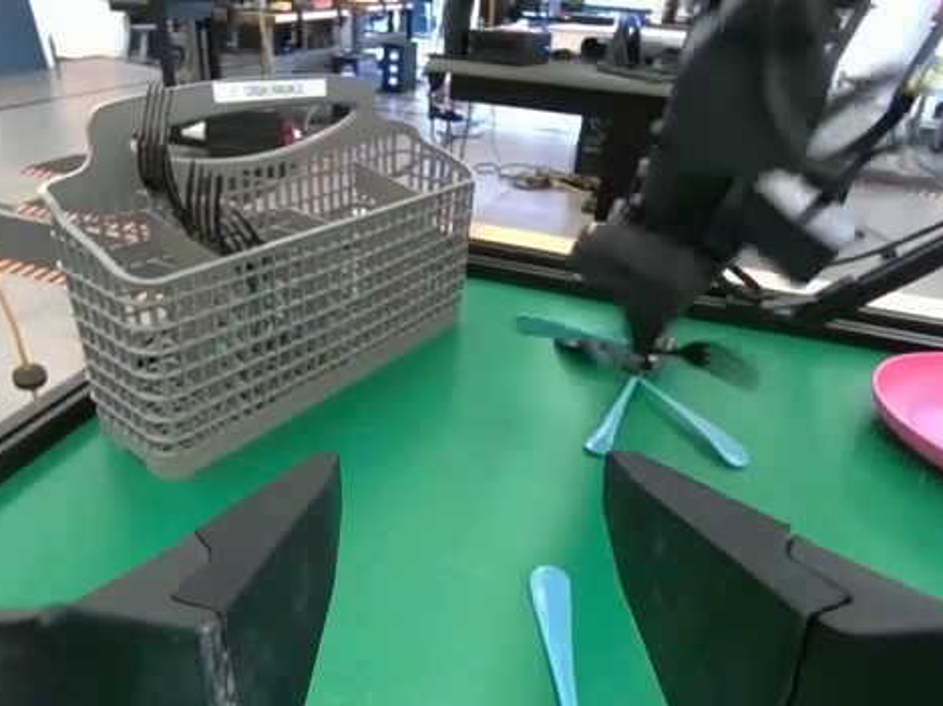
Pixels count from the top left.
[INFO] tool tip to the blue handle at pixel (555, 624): 24.1cm
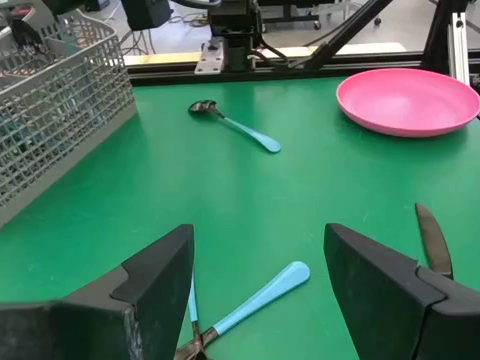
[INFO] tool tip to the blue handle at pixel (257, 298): 18.8cm
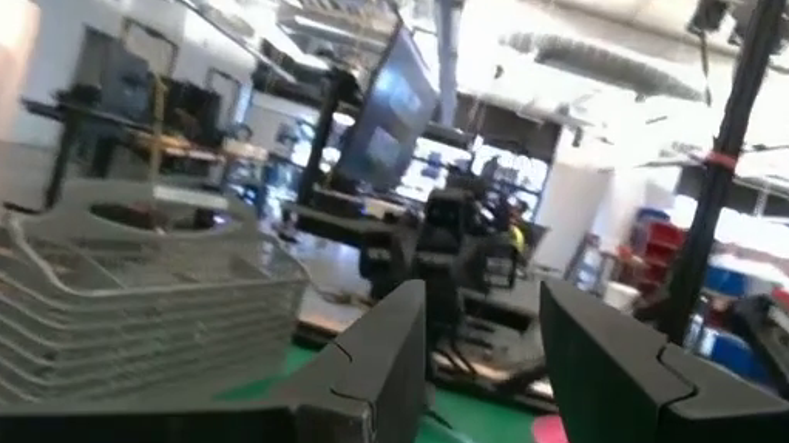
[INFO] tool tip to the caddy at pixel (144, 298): 40.5cm
